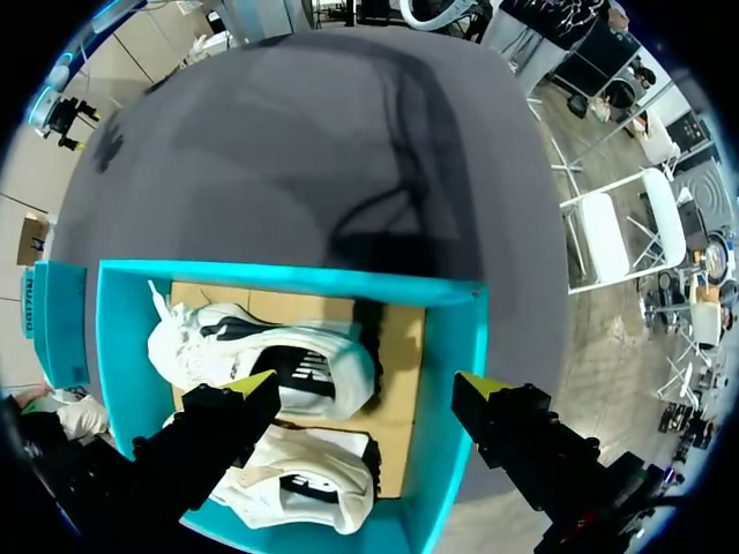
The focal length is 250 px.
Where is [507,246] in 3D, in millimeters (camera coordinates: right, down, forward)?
(189, -49, 289)

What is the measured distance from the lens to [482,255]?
0.942ft

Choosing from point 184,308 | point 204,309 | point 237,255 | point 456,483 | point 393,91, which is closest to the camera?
point 456,483

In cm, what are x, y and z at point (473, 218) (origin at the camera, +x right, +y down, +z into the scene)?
(14.0, -8.4, 29.2)

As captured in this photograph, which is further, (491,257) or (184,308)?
(491,257)

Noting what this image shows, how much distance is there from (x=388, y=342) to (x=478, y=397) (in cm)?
19.0

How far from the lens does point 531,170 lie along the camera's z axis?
30.3 centimetres

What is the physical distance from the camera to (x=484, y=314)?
0.450 feet

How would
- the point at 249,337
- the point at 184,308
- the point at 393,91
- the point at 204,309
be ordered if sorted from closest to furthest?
the point at 249,337 → the point at 184,308 → the point at 204,309 → the point at 393,91

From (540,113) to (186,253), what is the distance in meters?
2.283

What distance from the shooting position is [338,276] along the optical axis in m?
0.141

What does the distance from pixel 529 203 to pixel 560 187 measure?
141.2 cm

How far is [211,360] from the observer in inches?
6.86

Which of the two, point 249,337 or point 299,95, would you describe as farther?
point 299,95

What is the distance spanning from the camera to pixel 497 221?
0.292m

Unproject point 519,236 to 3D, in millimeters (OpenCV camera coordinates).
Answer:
(212, -66, 290)

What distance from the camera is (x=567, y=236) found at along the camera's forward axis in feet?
3.570

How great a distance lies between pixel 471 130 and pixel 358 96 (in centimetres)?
19.2

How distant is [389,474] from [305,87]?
2.033ft

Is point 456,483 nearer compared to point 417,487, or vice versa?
point 456,483

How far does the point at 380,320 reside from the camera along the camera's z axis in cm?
27.1

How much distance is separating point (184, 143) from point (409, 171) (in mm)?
425

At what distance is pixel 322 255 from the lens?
11.26 inches
